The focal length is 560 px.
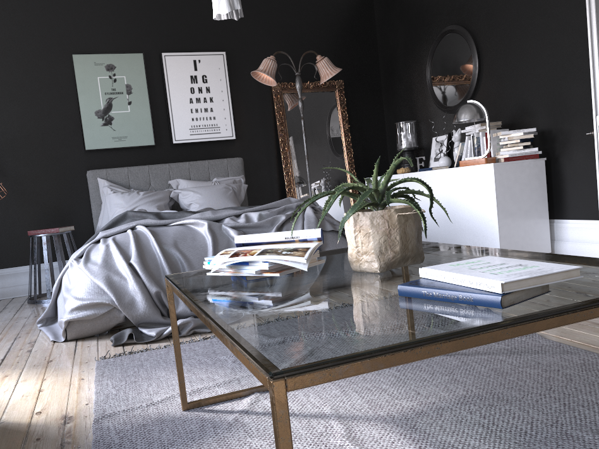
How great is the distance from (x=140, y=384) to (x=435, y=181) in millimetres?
3765

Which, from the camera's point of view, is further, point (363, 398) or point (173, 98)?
point (173, 98)

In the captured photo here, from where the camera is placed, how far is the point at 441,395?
7.00 ft

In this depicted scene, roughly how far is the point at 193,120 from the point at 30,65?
182 cm

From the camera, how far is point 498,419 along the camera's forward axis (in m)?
1.88

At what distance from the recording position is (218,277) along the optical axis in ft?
6.60

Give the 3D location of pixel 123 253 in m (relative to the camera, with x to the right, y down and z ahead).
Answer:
(-1.23, 0.20, 3.93)

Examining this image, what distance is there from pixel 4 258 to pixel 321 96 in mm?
4207

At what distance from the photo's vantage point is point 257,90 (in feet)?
23.0

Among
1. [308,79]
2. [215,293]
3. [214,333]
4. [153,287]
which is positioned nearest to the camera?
[214,333]

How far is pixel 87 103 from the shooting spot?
6.31 metres

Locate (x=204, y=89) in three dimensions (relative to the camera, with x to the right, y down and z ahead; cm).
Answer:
(-114, -161, 675)

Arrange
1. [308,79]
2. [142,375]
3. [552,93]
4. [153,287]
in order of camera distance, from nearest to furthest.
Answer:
[142,375]
[153,287]
[552,93]
[308,79]

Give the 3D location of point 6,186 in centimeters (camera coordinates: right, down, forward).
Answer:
(-317, -41, 609)

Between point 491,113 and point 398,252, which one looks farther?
point 491,113

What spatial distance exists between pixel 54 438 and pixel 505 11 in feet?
16.8

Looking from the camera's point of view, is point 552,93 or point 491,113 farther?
point 491,113

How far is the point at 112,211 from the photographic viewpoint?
5905 millimetres

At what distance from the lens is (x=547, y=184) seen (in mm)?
5049

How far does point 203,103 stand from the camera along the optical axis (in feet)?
22.1

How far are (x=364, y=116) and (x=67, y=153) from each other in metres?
3.74

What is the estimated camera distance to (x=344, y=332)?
1.09 metres

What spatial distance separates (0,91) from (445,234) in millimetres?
4912
